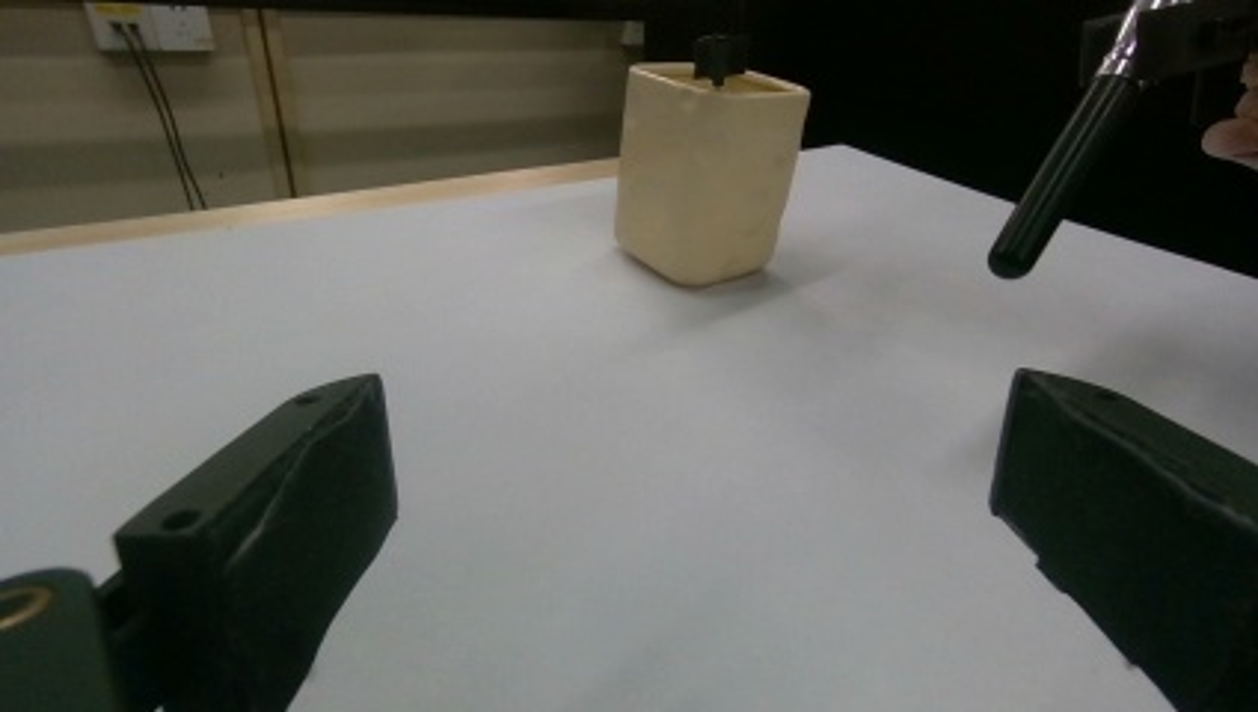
Question: With pixel x increasing to the right, is the image centre's x minus the black handle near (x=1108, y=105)'s x-coordinate positive or negative?
Answer: Negative

Question: After rotating the picture a whole turn, is the cream square cup on the left or right of the black handle?
Answer: Left

